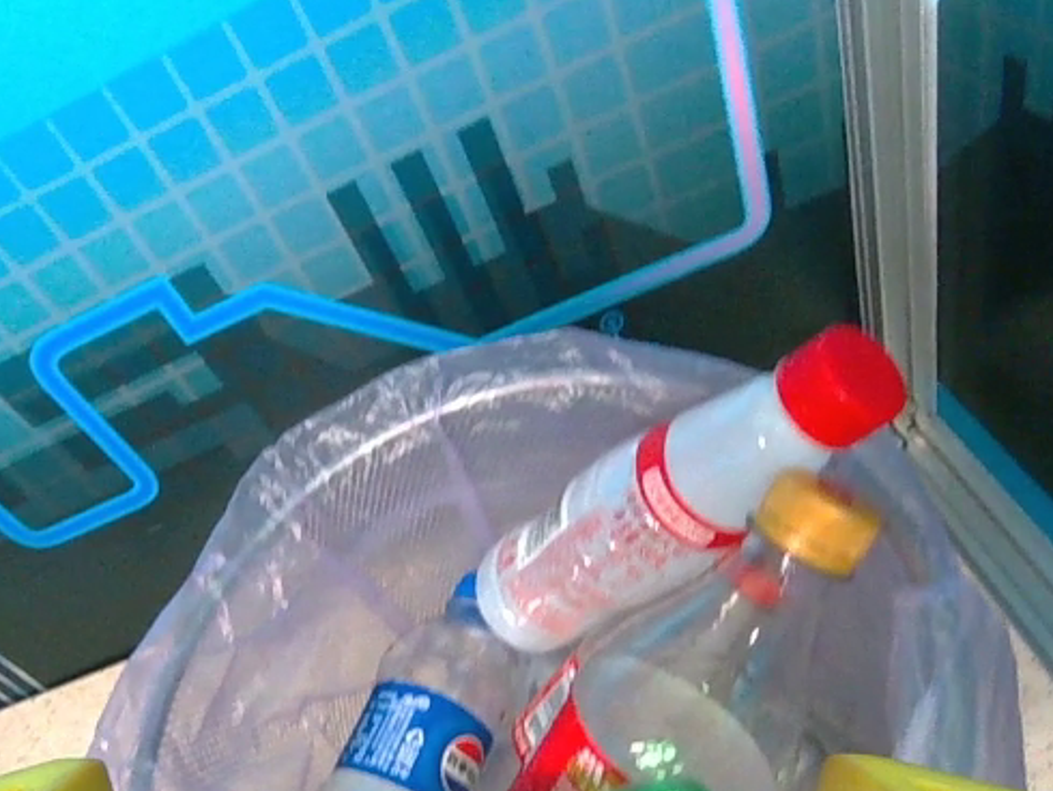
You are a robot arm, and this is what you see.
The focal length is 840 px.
please estimate depth for the gold cap at 806,516
Answer:
22.4 cm
How wide is the red cap at 841,387, so I know how far to open the claw?
Answer:
3.0 cm
Measure the width of the gold cap at 806,516 from the image.
Answer:
2.9 cm
What is the distance between the gold cap at 806,516 and the red cap at 841,387, measured point to point?
Answer:
3.5 cm
